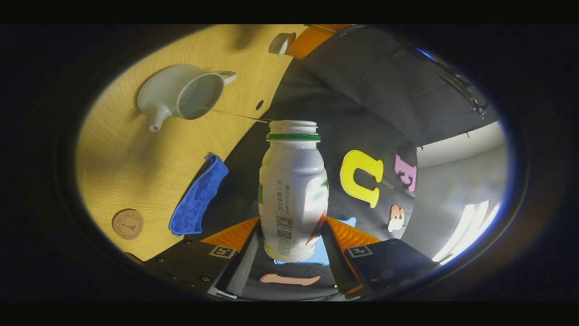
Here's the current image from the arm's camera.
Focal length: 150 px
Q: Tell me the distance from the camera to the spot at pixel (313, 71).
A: 699 millimeters
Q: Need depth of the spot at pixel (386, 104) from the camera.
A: 700 millimeters
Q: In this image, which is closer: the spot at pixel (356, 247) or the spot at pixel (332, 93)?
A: the spot at pixel (356, 247)
